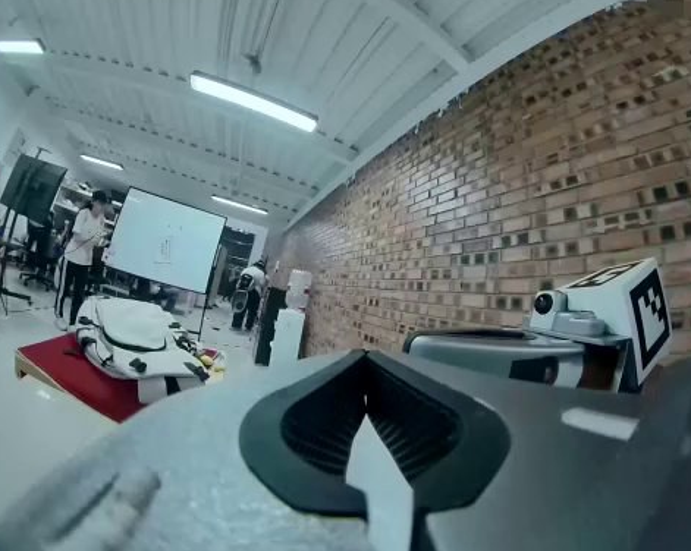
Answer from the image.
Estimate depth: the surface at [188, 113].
About 213.0 centimeters
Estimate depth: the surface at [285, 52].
About 127.0 centimeters
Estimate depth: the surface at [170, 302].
About 345.2 centimeters
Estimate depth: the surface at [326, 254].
About 253.5 centimeters
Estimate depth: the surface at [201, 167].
About 369.5 centimeters
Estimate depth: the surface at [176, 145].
About 279.1 centimeters
